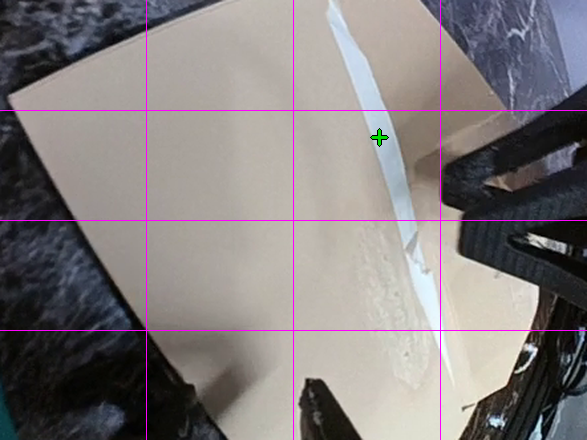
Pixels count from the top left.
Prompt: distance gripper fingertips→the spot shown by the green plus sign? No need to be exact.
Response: 9 centimeters

